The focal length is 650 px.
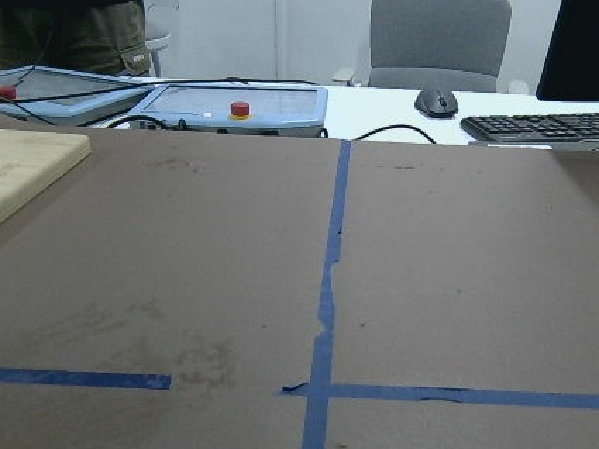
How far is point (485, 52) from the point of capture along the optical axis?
6.727 feet

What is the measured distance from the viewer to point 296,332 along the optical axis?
1.162 ft

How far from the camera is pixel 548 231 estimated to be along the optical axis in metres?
0.476

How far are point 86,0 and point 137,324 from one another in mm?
1405

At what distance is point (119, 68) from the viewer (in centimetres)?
167.2

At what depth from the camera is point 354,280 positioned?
0.406 m

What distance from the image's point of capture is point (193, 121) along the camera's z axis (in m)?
0.987

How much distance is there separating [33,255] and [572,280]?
0.348 metres

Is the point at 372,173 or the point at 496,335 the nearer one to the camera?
the point at 496,335

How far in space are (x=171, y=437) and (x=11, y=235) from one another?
23.9 cm

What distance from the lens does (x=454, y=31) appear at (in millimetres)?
2046

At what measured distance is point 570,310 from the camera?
0.376m

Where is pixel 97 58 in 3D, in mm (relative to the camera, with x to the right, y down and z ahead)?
(-487, -404, 1645)

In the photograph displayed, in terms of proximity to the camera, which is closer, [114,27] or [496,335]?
[496,335]

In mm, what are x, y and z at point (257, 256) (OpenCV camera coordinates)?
(-28, 22, 435)

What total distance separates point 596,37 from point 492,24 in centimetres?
143.4

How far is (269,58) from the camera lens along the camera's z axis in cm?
254.4

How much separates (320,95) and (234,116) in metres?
0.199

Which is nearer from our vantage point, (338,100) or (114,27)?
(338,100)

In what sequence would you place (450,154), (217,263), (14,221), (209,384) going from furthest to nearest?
(450,154)
(14,221)
(217,263)
(209,384)

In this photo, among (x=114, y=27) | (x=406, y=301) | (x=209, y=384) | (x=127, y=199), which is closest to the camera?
(x=209, y=384)

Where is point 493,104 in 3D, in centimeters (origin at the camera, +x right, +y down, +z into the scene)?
(37.2, -22.9, 123.0)

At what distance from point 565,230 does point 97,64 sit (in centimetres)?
141.6
